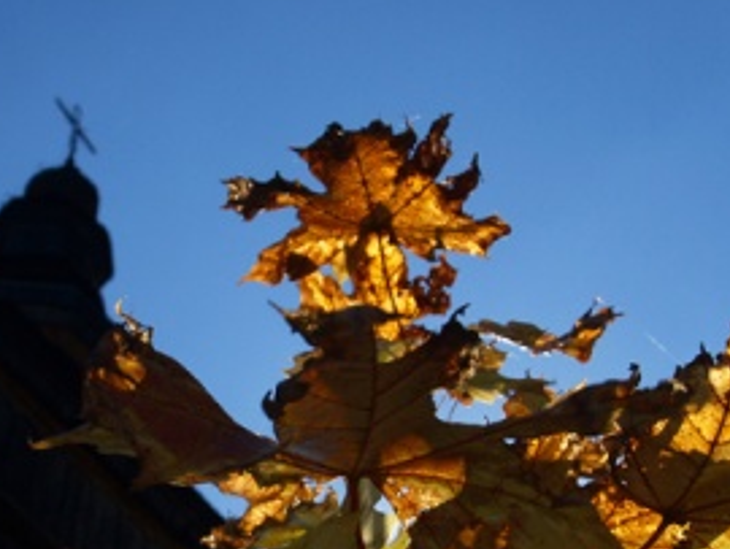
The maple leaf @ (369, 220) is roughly 13.2 centimetres across.
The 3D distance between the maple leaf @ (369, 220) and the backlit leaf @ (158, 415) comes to 19.4 centimetres.
